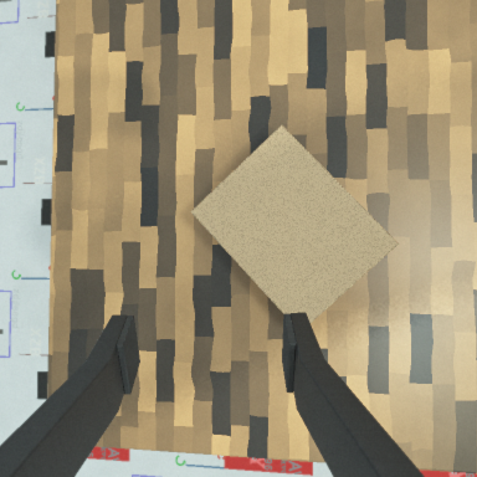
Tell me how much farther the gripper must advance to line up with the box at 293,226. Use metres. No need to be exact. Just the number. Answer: 0.12
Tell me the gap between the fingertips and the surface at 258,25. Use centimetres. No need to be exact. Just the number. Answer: 24
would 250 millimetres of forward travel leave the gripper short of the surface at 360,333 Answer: no
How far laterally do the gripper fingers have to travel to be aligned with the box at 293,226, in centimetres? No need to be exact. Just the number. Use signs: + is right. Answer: +5
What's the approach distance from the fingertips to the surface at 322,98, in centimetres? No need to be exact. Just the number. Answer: 18
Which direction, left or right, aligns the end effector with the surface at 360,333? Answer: right
